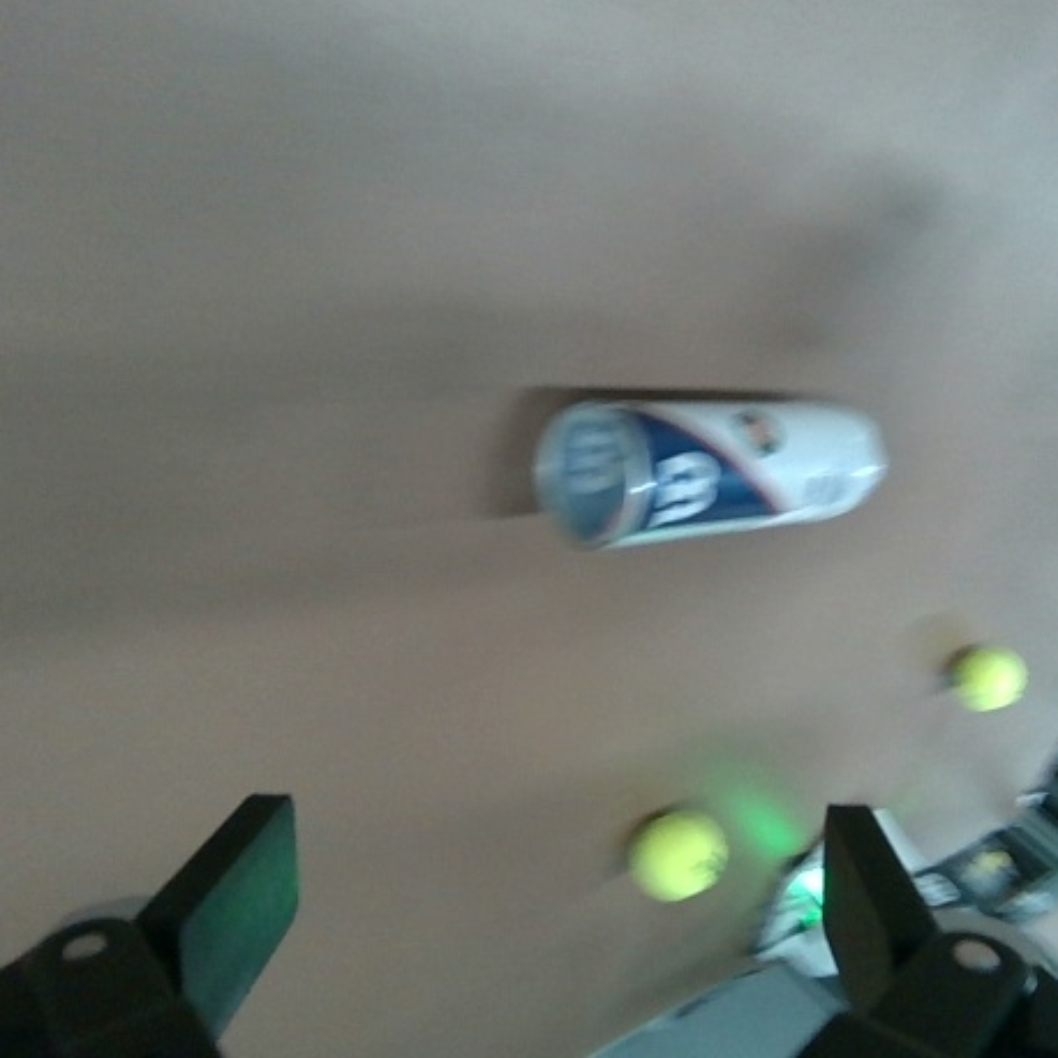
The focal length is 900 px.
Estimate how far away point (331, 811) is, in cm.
50.8
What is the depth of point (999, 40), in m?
0.540
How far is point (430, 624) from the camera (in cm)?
48.5
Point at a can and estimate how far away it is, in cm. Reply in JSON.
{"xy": [627, 474], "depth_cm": 42.7}
